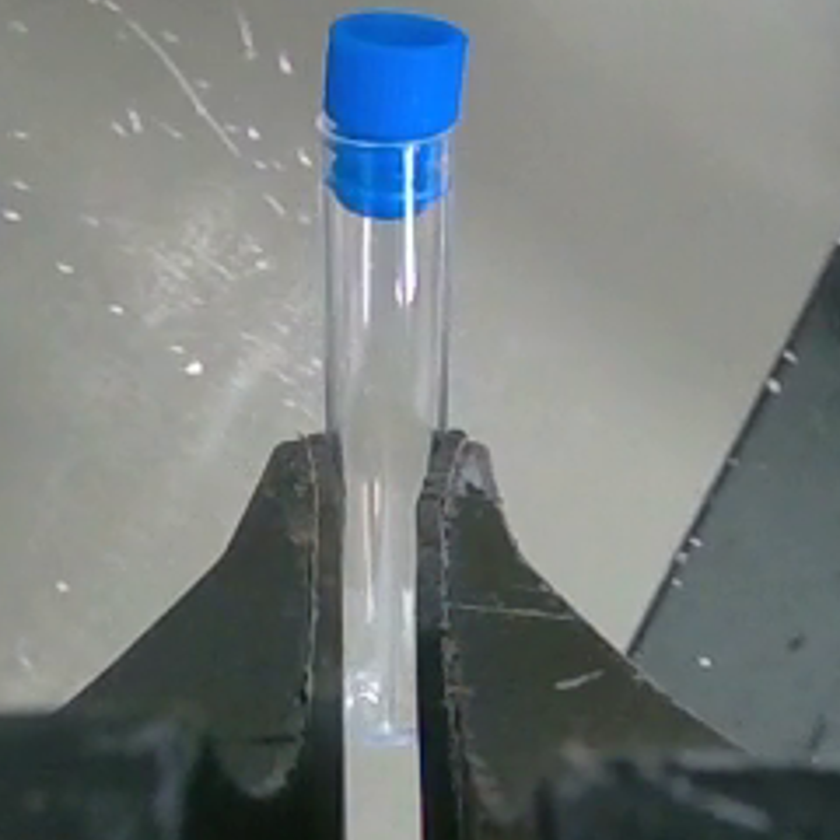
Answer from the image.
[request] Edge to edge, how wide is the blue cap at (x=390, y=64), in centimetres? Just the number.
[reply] 1.2
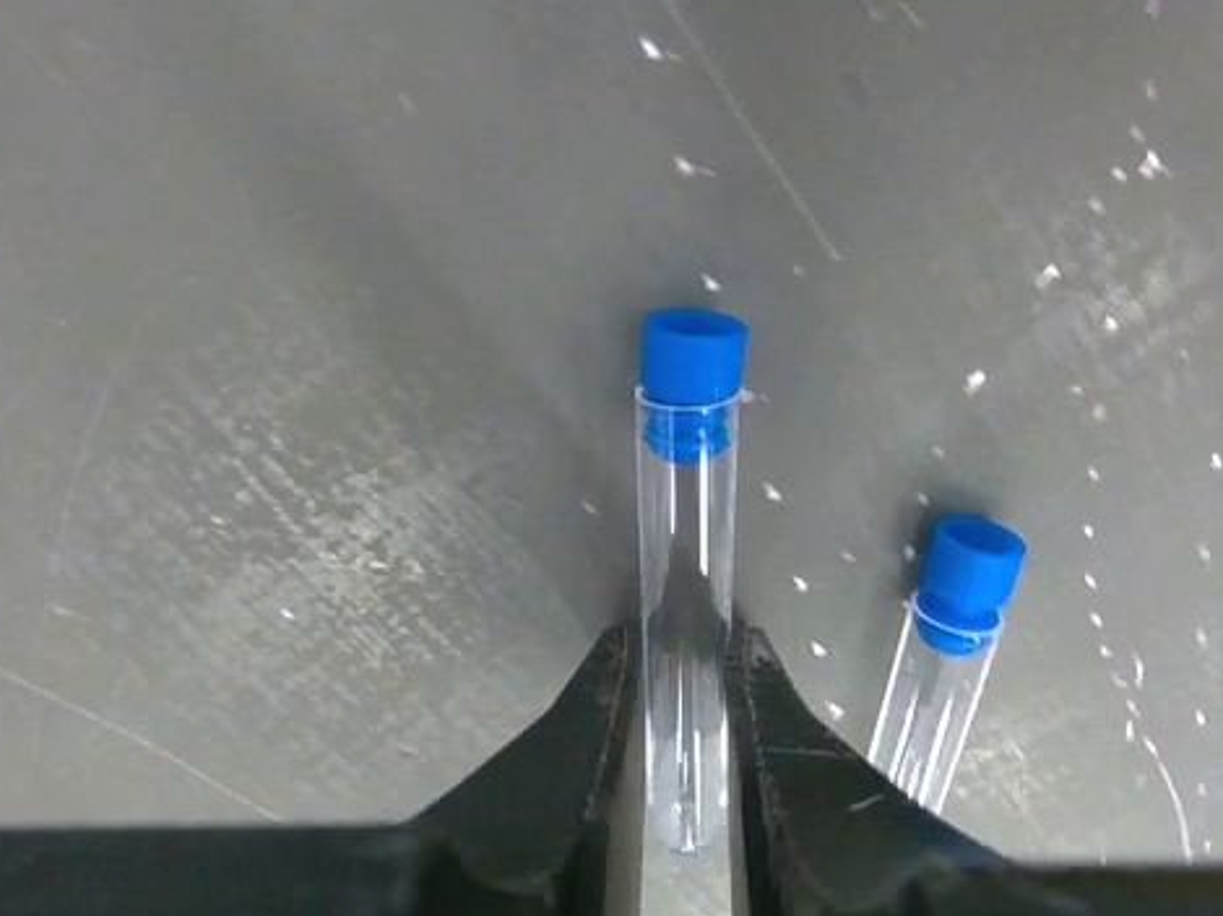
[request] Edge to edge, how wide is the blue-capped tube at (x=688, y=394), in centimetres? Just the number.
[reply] 1.3
